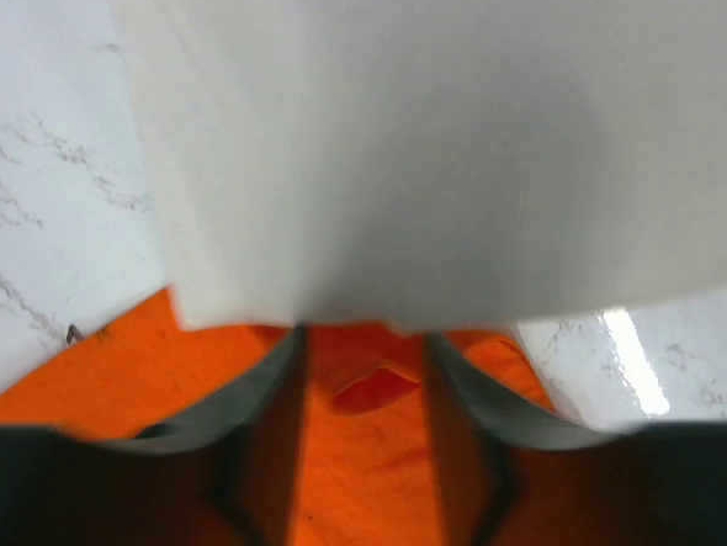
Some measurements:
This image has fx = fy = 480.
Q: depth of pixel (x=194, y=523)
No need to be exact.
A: 2 in.
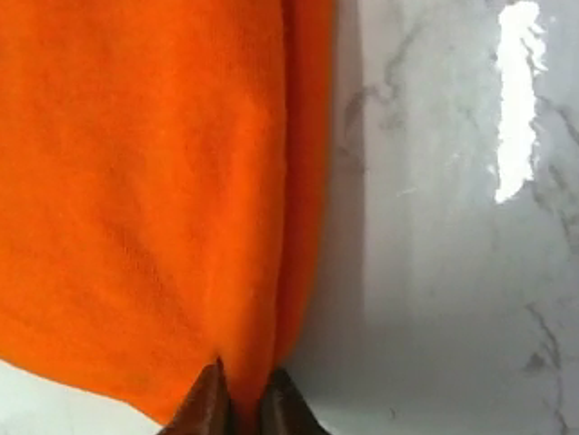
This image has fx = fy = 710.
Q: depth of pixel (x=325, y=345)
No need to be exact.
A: 5 in.
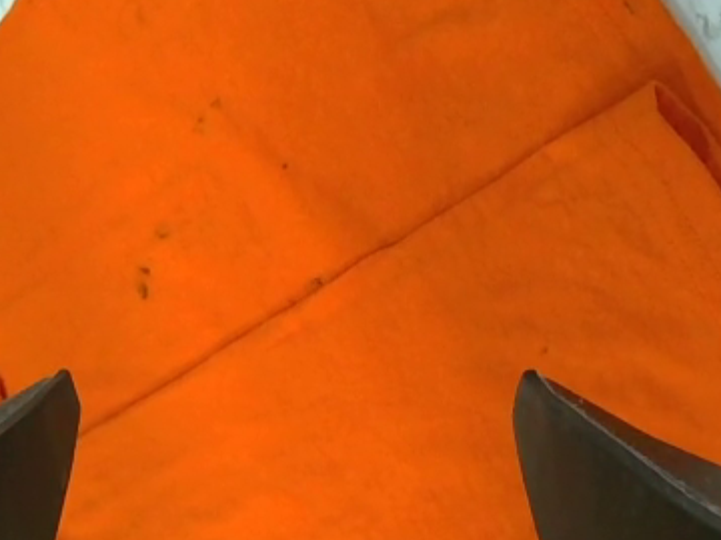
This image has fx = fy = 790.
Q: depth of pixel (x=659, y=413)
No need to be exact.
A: 10 in.
